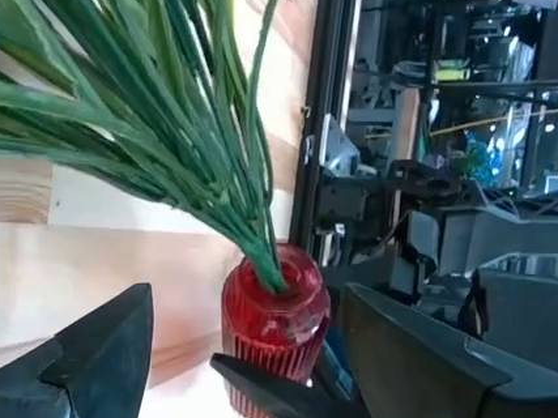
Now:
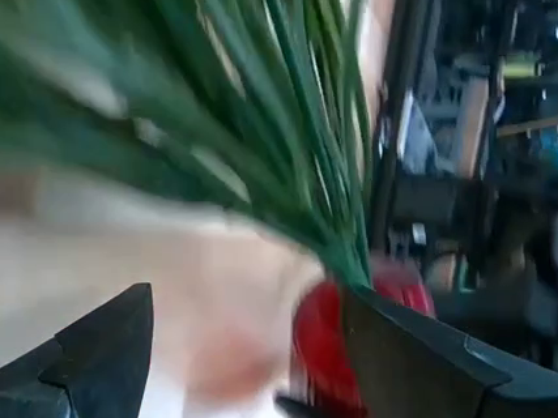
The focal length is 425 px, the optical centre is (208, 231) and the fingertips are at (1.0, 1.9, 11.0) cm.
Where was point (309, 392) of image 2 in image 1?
[237, 352]
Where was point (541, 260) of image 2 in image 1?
[404, 243]
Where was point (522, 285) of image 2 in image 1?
[390, 264]
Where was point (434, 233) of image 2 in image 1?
[351, 227]
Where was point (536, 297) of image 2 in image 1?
[397, 269]
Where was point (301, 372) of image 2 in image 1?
[230, 337]
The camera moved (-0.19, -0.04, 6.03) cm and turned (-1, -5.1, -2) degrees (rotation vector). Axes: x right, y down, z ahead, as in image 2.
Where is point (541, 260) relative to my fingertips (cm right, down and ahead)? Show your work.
Same point in image 1: (404, 243)
Lens distortion: small
Corrected for the turn = (404, 243) rotated by (1, 5.1, 2) degrees = (451, 244)
Shift in x = 451 − 541 = -90 px
Pixels from centre = 451 − 208 = 243 px
Depth = (focal length × move right − pixels from centre × move ahead) ÷ shift = (425 × (-0.19) − 243 × 6.03) ÷ (-90) = (-80.75 − 1465.29) ÷ (-90) = -1546.04 ÷ (-90) = 17.2 cm
Right of the camera ≈ 13.7 cm
Down from the camera ≈ 1.2 cm
From the fingertips = (right, down, depth) − fingertips = (13.7, 1.2, 17.2) − (1.0, 1.9, 11.0) = (12.7, -0.7, 6.2) cm
Between the fingers? no
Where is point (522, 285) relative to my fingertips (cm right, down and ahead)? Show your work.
Same point in image 1: (390, 264)
Lens distortion: small
Corrected for the turn = (390, 264) rotated by (1, 5.1, 2) degrees = (435, 265)
Shift in x = 435 − 522 = -87 px
Pixels from centre = 435 − 208 = 227 px
Depth = (focal length × move right − pixels from centre × move ahead) ÷ shift = (425 × (-0.19) − 227 × 6.03) ÷ (-87) = (-80.75 − 1368.81) ÷ (-87) = -1449.56 ÷ (-87) = 16.7 cm
Right of the camera ≈ 12.5 cm
Down from the camera ≈ 2.1 cm
From the fingertips = (right, down, depth) − fingertips = (12.5, 2.1, 16.7) − (1.0, 1.9, 11.0) = (11.5, 0.2, 5.7) cm
Between the fingers? no
